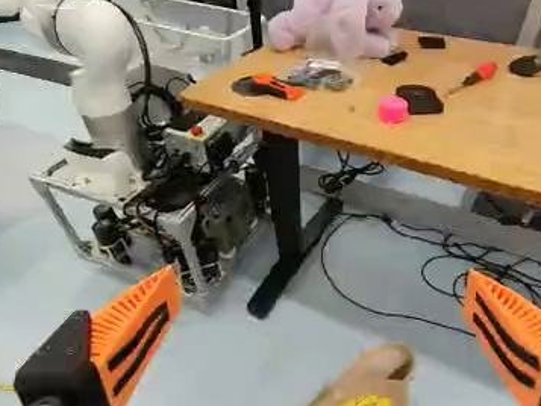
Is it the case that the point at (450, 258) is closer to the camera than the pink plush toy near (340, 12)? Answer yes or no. No
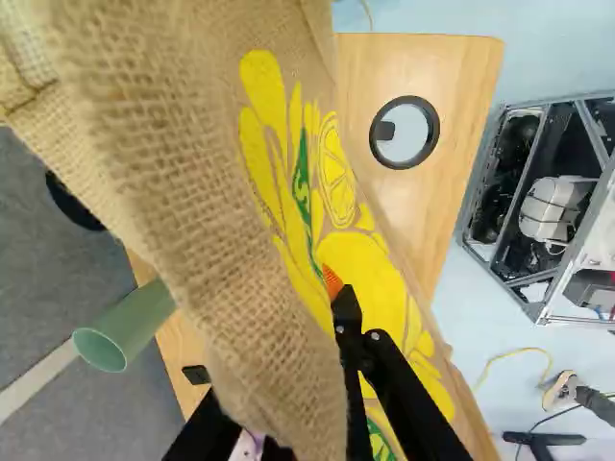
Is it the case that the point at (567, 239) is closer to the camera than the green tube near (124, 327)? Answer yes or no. No
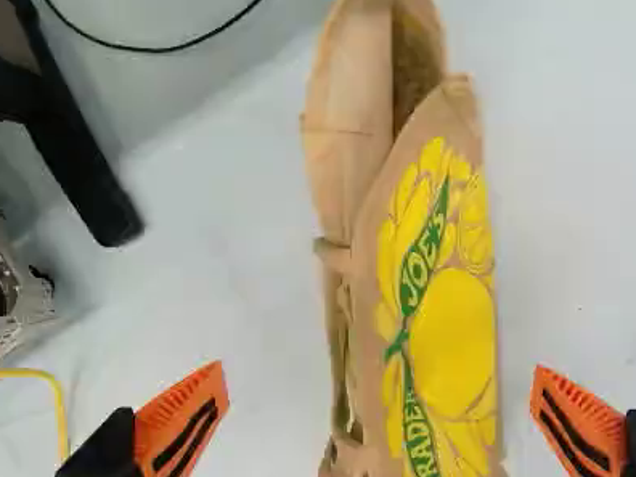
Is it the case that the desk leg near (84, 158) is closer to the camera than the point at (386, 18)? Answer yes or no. No
